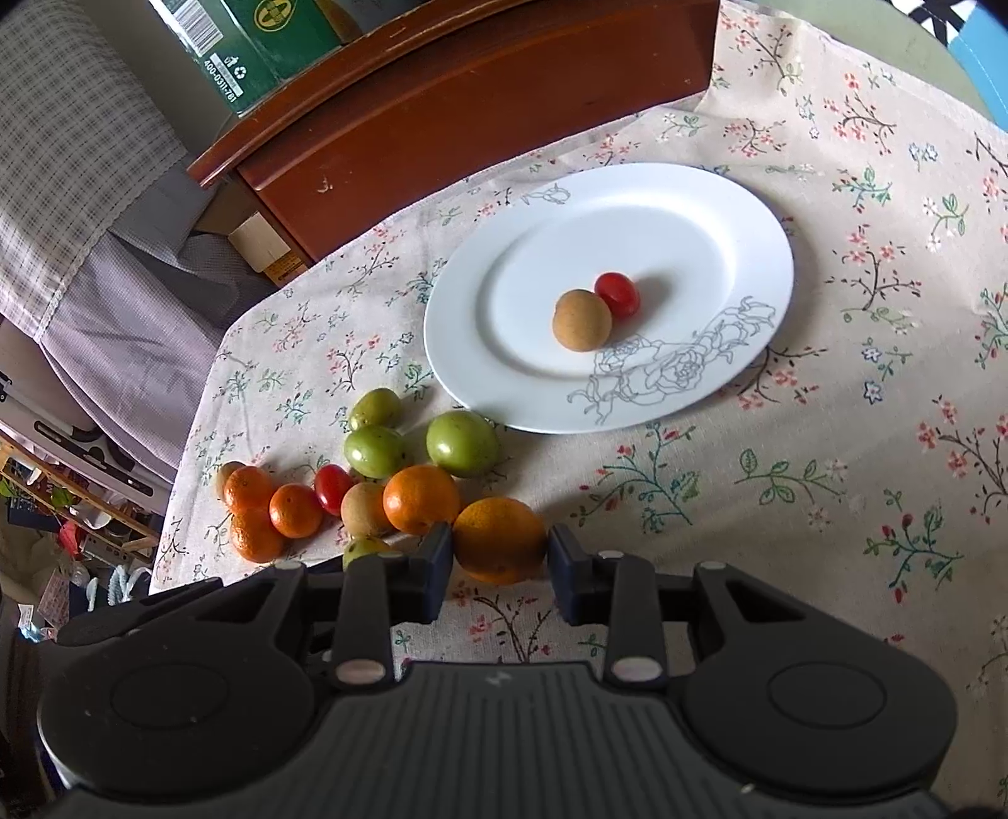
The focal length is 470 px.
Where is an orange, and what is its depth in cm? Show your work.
Pixel: (500, 537)
Opposite edges: (500, 497), (500, 585)
Apparent span = 585 - 497 = 88 px
Real span ≈ 2.8 cm
Distance = focal length · real span / apparent span = 470 · 2.8 / 88 = 15.0 cm
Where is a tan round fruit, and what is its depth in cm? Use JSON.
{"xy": [582, 320], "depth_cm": 20.3}
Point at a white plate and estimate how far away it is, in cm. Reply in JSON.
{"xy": [630, 220], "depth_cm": 25.6}
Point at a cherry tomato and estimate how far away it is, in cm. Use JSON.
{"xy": [617, 295], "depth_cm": 20.9}
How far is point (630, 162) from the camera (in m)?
0.298
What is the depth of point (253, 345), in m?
0.399
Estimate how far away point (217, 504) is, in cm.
29.6
